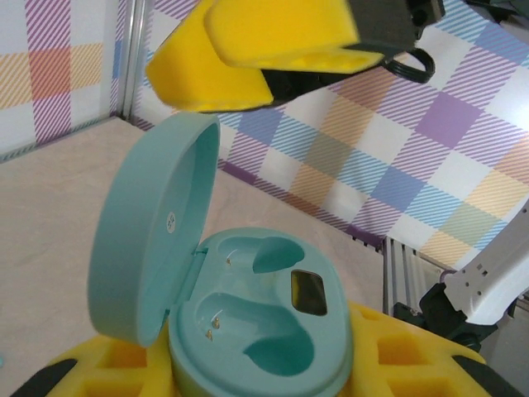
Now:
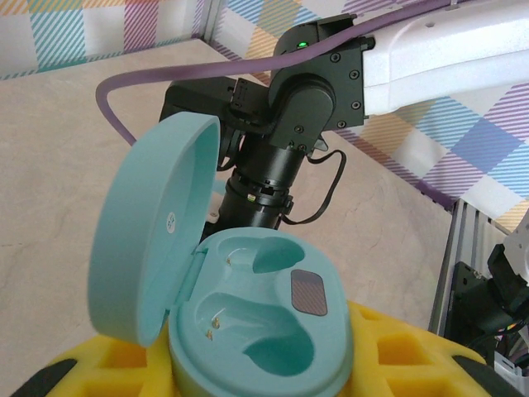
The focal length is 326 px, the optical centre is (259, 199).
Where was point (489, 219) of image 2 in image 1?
[414, 251]
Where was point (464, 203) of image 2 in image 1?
[391, 239]
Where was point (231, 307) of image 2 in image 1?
moved
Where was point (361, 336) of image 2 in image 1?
on the gripper
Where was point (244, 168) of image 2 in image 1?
hidden
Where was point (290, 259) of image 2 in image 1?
on the gripper
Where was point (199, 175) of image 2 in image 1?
moved
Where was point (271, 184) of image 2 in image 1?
hidden
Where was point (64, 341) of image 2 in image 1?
out of view
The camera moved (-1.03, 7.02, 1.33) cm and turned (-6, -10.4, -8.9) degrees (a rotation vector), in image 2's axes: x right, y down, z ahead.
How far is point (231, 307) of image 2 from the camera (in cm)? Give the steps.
Same point in image 1: it moved, so can't triangulate
Depth ≈ 7.3 cm
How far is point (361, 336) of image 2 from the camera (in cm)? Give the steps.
Same point in image 1: it moves with the camera, so can't triangulate
Depth ≈ 6.8 cm
